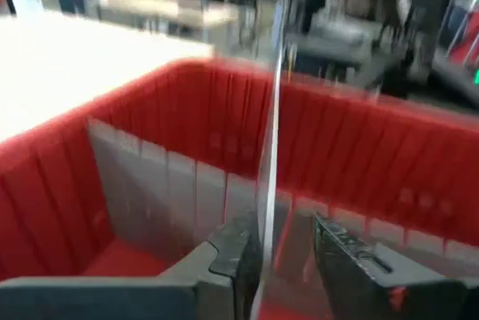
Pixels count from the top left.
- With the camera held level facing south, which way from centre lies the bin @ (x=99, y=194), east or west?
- east
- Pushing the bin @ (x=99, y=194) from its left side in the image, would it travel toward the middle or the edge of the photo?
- the middle
